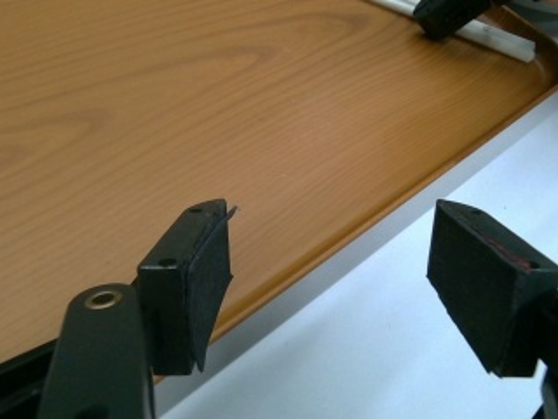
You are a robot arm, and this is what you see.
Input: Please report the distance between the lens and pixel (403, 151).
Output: That's 0.198 m.
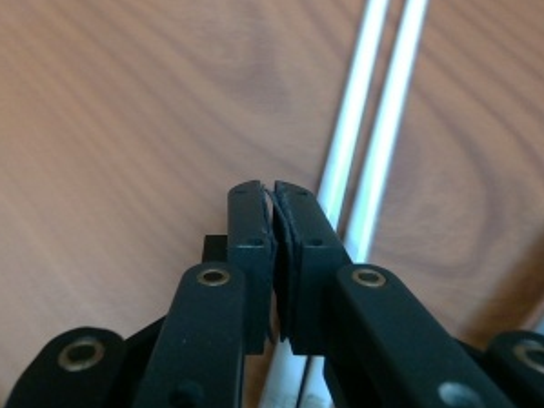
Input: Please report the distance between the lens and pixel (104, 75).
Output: That's 0.116 m.
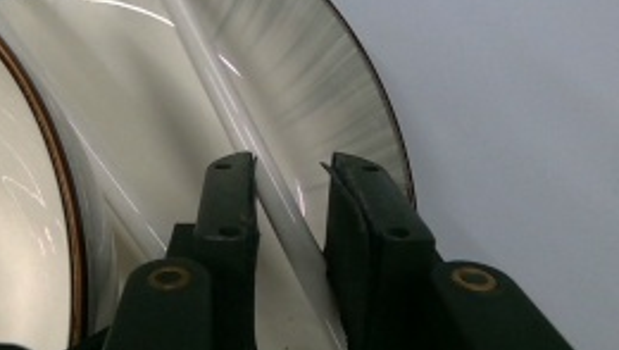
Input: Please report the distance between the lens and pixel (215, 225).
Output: That's 0.078 m.
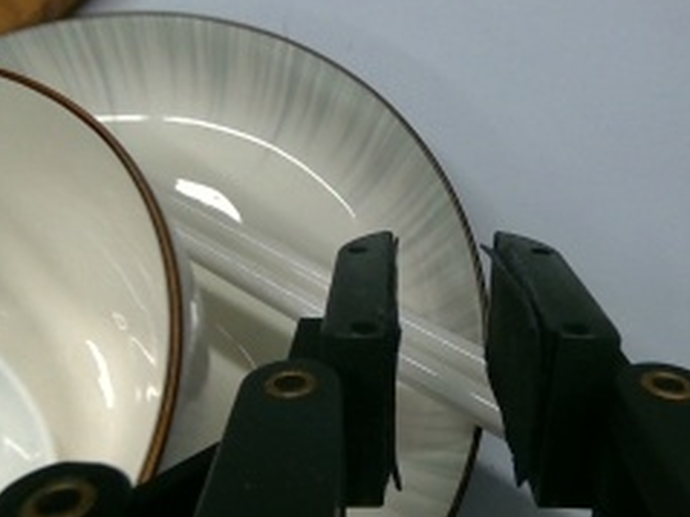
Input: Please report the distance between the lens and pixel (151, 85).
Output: That's 0.183 m.
